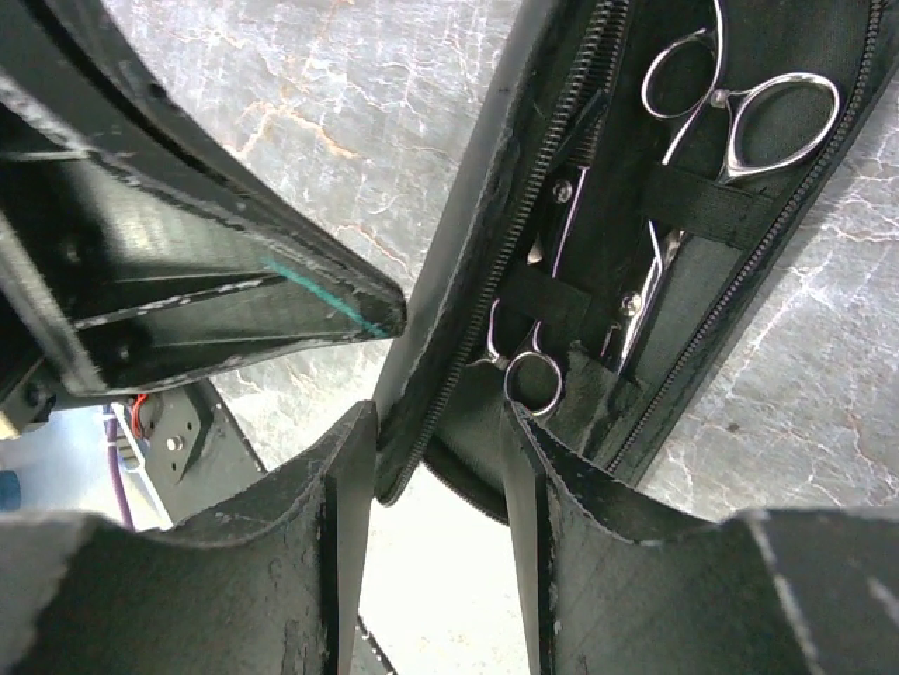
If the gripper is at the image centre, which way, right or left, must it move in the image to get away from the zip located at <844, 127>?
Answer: left
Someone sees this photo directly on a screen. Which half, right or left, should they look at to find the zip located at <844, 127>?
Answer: right
